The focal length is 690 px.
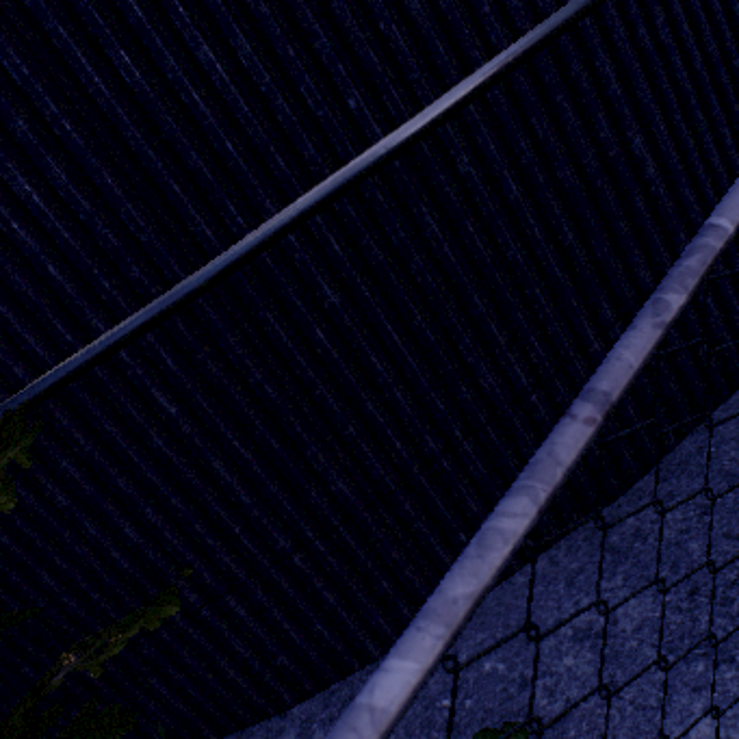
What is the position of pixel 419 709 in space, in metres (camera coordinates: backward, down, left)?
(-4.48, 2.18, -0.31)

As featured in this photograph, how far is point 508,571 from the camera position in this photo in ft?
16.3

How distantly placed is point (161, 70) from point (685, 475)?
4.17 m

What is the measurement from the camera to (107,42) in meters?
3.39

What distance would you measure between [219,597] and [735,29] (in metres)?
5.20

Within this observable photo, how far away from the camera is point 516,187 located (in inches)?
166

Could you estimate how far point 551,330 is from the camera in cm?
452

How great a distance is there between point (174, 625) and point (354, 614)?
1.24 metres

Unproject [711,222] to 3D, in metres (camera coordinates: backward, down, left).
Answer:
(-0.93, -0.19, -0.44)

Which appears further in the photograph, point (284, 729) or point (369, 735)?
point (284, 729)

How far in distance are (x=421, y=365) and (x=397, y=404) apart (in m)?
0.29

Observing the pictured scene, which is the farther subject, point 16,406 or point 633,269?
point 633,269

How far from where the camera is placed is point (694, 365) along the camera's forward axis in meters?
5.05

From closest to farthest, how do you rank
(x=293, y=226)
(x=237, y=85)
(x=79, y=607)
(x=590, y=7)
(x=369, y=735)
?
(x=369, y=735), (x=237, y=85), (x=293, y=226), (x=590, y=7), (x=79, y=607)

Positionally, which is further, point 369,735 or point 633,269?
point 633,269

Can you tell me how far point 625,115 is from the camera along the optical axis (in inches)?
175

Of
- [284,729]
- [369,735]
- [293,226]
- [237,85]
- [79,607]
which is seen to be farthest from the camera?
[284,729]

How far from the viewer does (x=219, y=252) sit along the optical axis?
12.5ft

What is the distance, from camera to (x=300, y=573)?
15.2 ft

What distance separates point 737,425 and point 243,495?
3449 millimetres

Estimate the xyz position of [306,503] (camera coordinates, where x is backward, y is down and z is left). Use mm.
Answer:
(-4455, 865, 416)

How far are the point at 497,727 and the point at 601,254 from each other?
9.72ft

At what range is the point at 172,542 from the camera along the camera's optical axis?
14.5 feet
